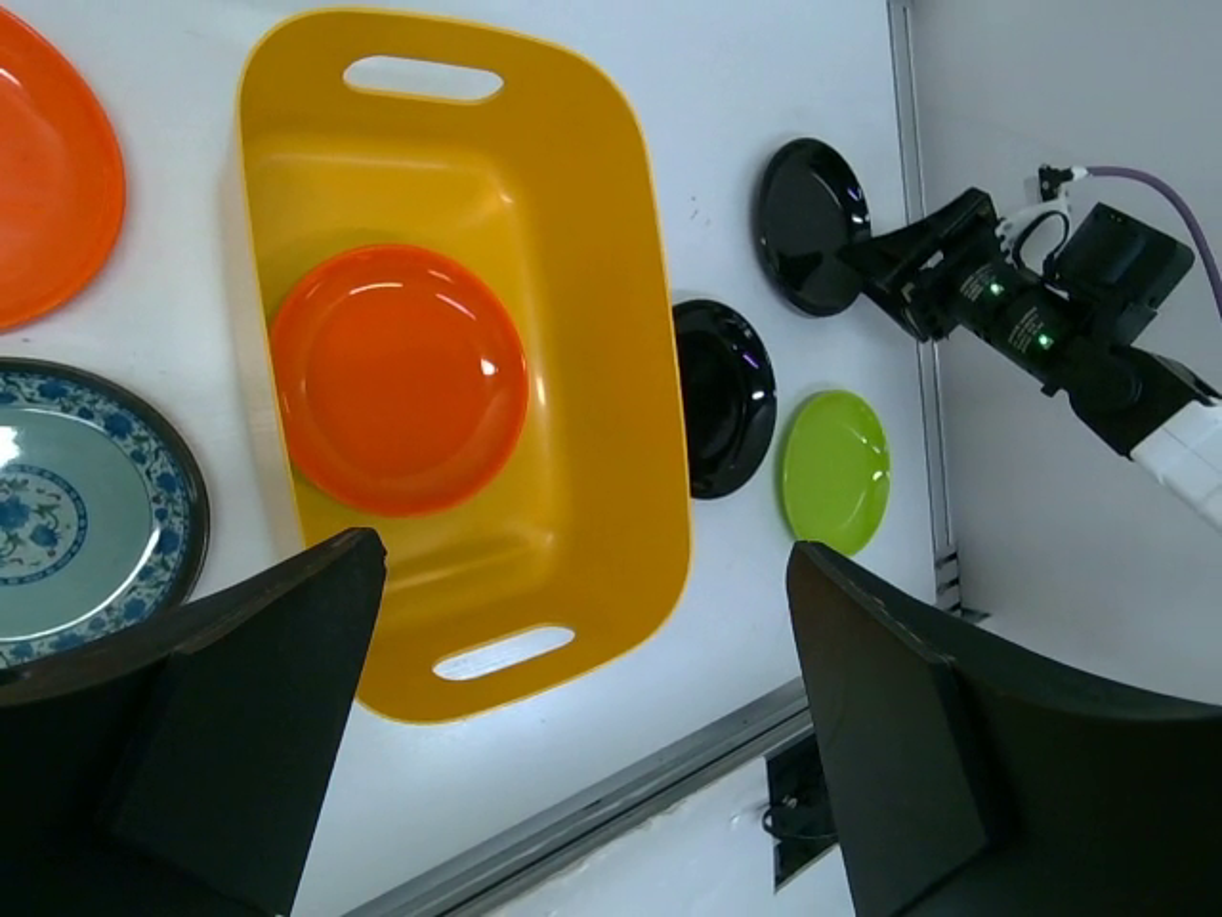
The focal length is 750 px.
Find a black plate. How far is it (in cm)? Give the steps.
Pixel: (722, 358)
Edge pixels: (720, 303), (737, 488)
Size in the image = √((737 - 720)² + (488 - 303)²) = 186 px
Actual size ≈ 14.2 cm
Distance from the camera = focal length × actual size / size in the image = 750 × 14.2 / 186 = 57.3 cm
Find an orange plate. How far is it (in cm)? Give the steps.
Pixel: (396, 352)
Edge pixels: (379, 244), (424, 510)
Size in the image = √((424 - 379)² + (510 - 244)²) = 270 px
Actual size ≈ 14.7 cm
Distance from the camera = focal length × actual size / size in the image = 750 × 14.7 / 270 = 40.8 cm
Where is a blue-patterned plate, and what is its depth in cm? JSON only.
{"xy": [104, 497], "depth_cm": 35.1}
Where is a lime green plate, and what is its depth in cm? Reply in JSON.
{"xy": [837, 459], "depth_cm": 67.7}
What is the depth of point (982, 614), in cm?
85.6
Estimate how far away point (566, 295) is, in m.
0.468
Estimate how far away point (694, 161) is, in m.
0.574
